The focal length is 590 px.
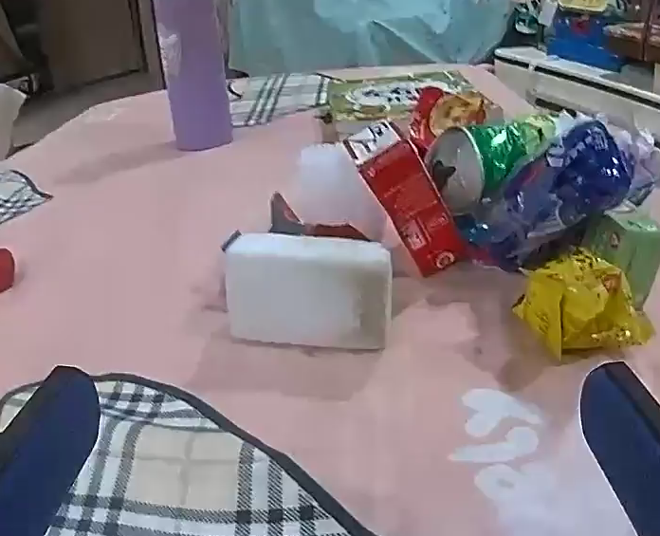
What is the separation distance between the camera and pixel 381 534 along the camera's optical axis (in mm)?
213

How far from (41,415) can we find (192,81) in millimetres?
562

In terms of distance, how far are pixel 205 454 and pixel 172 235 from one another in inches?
9.44

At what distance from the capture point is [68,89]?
3.16 meters

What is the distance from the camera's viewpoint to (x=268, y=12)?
6.637 ft

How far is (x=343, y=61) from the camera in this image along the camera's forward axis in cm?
173.6

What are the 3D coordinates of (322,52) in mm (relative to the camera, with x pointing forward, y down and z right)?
(1817, -690, -24)

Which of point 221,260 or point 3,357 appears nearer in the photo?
point 3,357

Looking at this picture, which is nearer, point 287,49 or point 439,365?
point 439,365

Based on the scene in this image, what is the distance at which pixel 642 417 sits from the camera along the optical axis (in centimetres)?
8.7

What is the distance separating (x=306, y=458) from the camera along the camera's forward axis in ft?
0.83

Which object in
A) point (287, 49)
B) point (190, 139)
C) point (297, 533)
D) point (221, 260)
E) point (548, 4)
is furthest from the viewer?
point (287, 49)

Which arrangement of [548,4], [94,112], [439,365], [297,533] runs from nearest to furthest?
[297,533], [439,365], [94,112], [548,4]

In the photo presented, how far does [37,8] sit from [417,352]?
356.2cm

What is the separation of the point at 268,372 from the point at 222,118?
0.39 metres

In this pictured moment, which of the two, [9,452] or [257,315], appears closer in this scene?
[9,452]

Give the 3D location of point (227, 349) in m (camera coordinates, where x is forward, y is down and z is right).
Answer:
(0.326, 0.046, -0.057)

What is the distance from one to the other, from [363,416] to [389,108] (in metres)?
0.40

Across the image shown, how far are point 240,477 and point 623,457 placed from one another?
18.3cm

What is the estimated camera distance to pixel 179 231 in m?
0.46

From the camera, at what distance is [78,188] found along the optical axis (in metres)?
0.57

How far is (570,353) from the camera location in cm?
29.1

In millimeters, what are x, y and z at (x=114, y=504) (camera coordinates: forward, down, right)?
(228, 103, -92)
